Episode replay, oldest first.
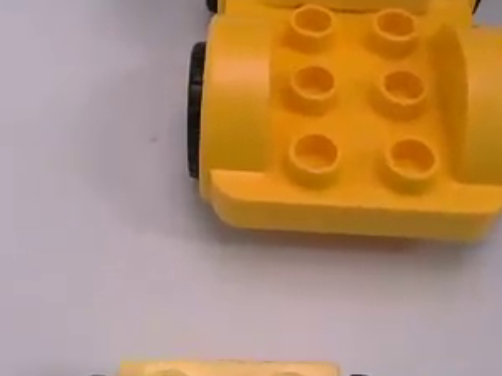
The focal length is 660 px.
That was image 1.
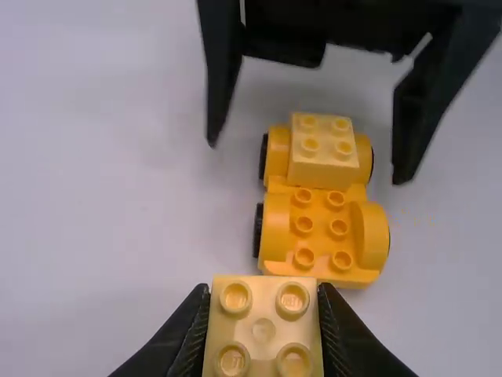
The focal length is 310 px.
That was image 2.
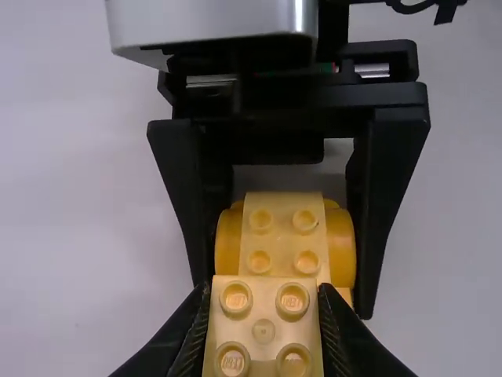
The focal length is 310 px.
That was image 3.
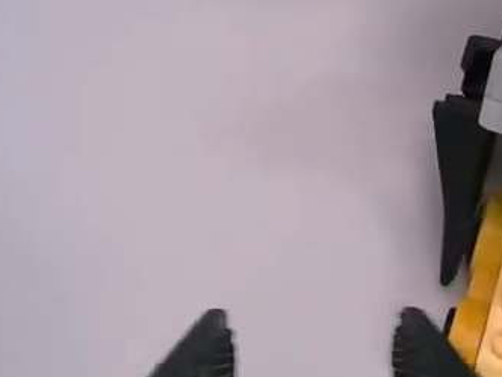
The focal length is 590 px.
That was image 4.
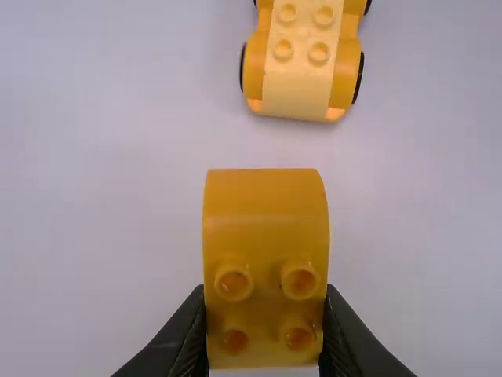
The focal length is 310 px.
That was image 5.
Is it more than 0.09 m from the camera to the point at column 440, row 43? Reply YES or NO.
YES

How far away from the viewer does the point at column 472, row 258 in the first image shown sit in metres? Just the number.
0.130

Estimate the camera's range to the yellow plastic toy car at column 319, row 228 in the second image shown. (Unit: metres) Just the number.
0.144

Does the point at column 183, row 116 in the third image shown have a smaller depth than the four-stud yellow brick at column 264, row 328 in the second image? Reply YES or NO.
NO

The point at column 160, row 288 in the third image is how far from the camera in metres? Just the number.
0.145

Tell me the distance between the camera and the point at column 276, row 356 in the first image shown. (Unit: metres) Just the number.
0.117

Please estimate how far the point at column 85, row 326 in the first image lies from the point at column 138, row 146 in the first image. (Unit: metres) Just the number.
0.042

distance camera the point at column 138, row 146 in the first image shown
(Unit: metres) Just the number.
0.141

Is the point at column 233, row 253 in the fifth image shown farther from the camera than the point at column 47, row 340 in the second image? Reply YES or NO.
NO

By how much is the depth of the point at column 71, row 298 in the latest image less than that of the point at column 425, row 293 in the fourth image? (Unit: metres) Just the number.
0.062

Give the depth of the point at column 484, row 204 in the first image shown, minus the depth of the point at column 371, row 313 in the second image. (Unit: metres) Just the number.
-0.031

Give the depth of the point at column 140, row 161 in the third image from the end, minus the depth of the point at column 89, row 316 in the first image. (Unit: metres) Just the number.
0.074

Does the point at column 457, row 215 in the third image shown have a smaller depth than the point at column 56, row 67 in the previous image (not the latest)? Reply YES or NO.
YES

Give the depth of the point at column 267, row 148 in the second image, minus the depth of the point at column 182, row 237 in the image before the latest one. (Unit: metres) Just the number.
-0.142

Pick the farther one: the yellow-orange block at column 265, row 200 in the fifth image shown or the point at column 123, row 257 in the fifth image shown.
point at column 123, row 257 in the fifth image shown

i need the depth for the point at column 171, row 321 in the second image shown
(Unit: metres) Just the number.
0.069

